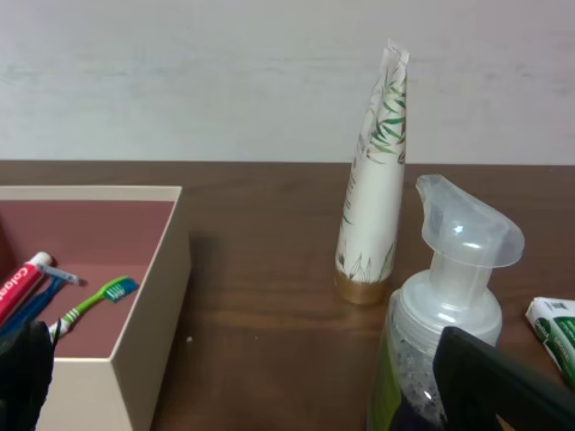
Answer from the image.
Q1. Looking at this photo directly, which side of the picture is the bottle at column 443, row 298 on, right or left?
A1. right

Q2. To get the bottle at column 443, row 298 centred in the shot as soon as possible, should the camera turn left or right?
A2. right

